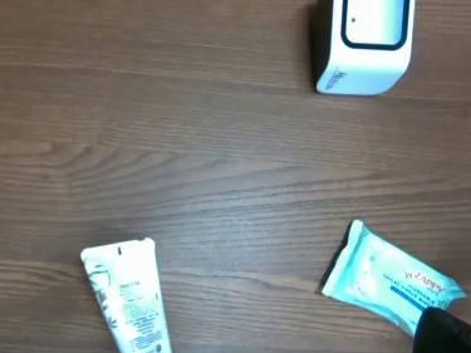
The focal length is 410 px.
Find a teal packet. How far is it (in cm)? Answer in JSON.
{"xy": [381, 279], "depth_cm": 40.8}
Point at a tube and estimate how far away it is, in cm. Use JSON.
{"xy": [118, 264], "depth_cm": 38.3}
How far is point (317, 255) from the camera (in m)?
0.434
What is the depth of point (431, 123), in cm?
48.1
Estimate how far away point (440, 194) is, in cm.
46.3
